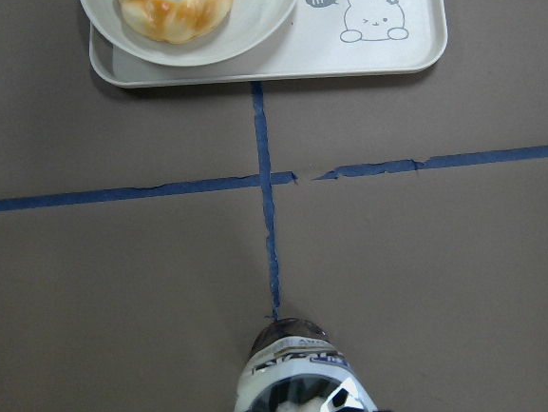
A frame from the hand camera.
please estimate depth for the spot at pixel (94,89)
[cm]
38.7 centimeters
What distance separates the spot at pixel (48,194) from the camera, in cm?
37.3 centimeters
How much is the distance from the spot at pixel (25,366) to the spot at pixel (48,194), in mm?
139 millimeters
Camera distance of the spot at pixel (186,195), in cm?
36.9 centimeters
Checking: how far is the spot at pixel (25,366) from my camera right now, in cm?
35.0 centimeters
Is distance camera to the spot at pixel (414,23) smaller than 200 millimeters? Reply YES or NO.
NO
